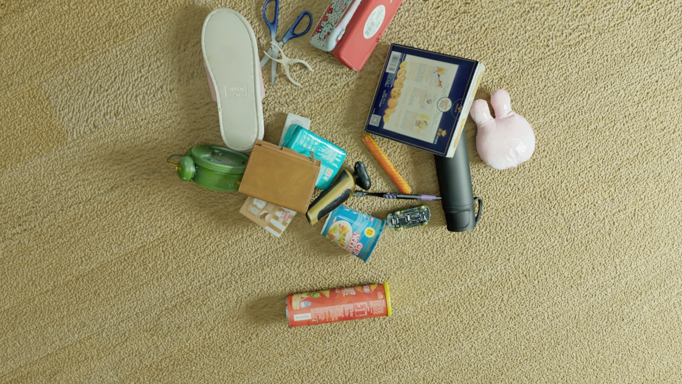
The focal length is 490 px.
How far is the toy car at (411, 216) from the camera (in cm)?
101.2
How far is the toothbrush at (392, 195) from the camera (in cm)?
99.7
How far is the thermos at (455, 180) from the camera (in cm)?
99.2
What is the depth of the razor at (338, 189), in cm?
95.4
